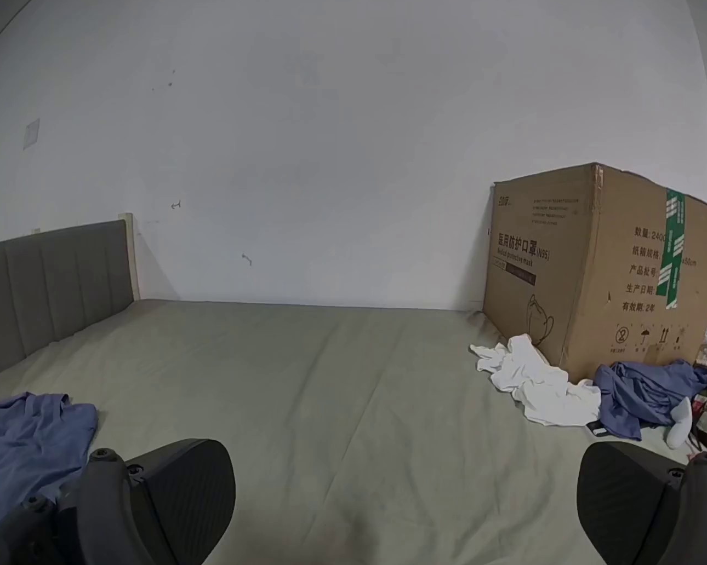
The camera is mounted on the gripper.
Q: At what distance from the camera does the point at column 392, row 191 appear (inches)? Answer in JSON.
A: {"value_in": 43.0}
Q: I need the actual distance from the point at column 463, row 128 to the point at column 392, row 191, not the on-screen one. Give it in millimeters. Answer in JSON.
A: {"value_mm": 363}
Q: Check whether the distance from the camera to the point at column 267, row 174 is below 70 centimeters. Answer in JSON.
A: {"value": false}
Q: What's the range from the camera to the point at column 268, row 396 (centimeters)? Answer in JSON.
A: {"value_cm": 56.9}
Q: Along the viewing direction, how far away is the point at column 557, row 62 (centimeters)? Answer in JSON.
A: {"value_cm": 88.7}
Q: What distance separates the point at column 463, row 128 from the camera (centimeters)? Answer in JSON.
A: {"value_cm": 101.3}
